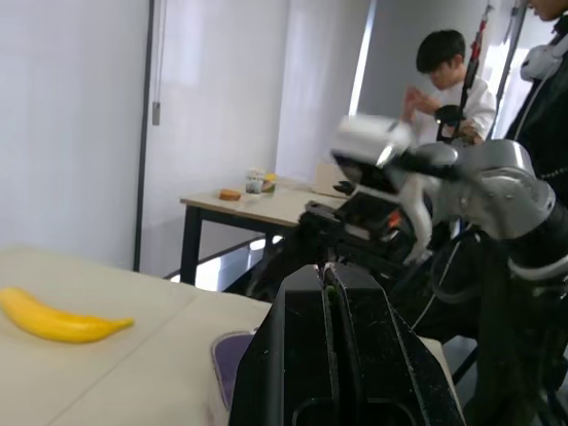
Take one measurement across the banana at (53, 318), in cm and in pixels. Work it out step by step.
Real size ≈ 14.7 cm
Edge pixels: (0, 304), (110, 334)
Apparent size = √((110 - 0)² + (334 - 304)²) = 114 px
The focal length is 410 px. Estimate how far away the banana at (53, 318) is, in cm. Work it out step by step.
Depth = focal length × real size / apparent size = 410 × 14.7 / 114 = 52.9 cm
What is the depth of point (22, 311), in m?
0.494
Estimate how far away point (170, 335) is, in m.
0.534
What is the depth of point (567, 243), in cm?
31.5
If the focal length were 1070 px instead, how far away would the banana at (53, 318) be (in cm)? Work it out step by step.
Depth = focal length × real size / apparent size = 1070 × 14.7 / 114 = 138.0 cm
